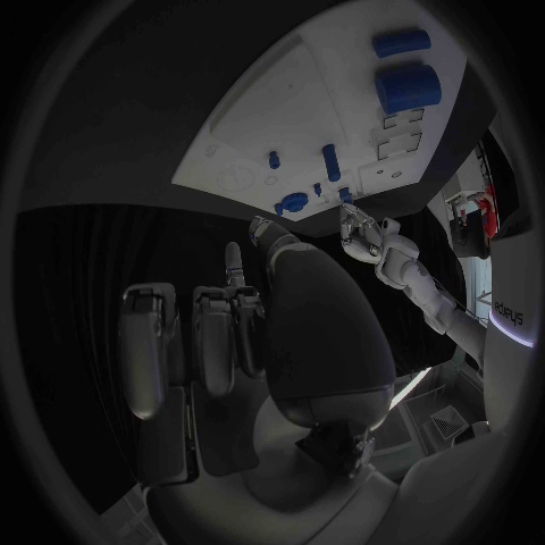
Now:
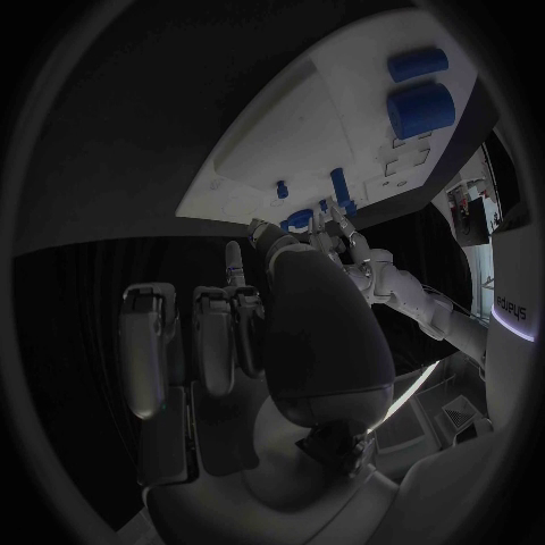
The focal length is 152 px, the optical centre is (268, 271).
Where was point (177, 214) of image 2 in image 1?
[174, 180]
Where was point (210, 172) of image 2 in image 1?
[206, 134]
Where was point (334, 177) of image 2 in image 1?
[326, 154]
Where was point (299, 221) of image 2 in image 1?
[293, 204]
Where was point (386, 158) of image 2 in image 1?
[378, 140]
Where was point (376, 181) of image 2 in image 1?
[370, 168]
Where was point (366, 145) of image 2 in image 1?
[358, 126]
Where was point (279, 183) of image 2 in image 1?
[272, 153]
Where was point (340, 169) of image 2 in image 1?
[331, 146]
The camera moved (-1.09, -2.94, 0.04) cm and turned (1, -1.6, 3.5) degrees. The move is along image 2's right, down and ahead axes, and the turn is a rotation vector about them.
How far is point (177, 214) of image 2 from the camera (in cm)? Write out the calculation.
Same point in image 1: (174, 180)
Lens distortion: too large to triangulate
Depth by eye ≈ 19.1 cm
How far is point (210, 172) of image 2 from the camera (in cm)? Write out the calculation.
Same point in image 1: (206, 134)
Lens distortion: too large to triangulate
Depth by eye ≈ 13.9 cm
